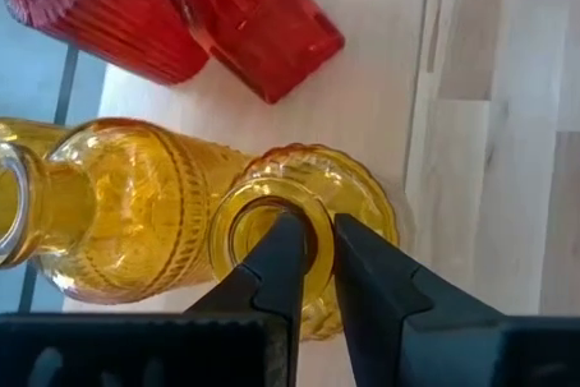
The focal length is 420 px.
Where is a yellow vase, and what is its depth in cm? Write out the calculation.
Location: (105, 212)
Edge pixels: (65, 293), (117, 119)
Size in pixels = sqrt((117 - 65)^2 + (293 - 119)^2) = 182 px
Real size ≈ 5.7 cm
Distance from the camera = focal length * real size / size in pixels = 420 * 5.7 / 182 = 13.2 cm
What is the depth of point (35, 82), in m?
1.917
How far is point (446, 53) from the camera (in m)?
0.330
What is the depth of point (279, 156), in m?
0.127
